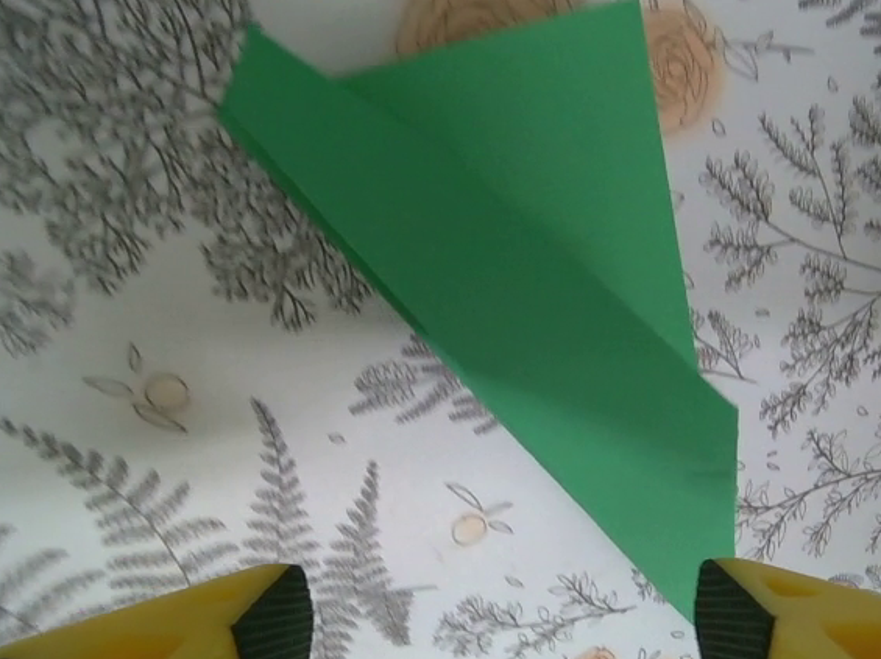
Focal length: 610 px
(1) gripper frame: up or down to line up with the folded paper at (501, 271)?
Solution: up
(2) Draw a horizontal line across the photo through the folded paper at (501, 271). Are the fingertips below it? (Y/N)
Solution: Y
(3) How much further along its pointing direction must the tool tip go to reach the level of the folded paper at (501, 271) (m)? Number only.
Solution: 0.052
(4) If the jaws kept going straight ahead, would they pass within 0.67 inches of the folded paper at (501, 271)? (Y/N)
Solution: N
